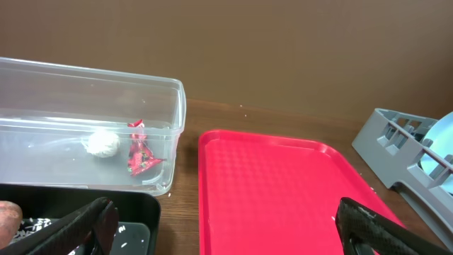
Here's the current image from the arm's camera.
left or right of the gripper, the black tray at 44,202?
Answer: The side of the gripper that the black tray at 44,202 is on is the left.
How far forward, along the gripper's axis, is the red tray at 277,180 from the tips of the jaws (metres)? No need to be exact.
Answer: The gripper's remaining advance to be level with the red tray at 277,180 is 0.24 m.
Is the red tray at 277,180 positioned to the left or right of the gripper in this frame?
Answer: With the gripper as reference, the red tray at 277,180 sits to the right.
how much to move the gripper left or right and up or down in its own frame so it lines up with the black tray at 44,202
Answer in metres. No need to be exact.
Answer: The sideways and vertical offset from the gripper's axis to the black tray at 44,202 is 0.20 m left and 0.11 m down.
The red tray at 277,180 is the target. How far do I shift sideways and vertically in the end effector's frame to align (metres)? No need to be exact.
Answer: The sideways and vertical offset from the gripper's axis to the red tray at 277,180 is 0.09 m right and 0.18 m down.
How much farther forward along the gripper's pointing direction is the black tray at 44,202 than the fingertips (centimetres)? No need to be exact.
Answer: The forward distance from the fingertips along the gripper's pointing direction to the black tray at 44,202 is 11 cm.
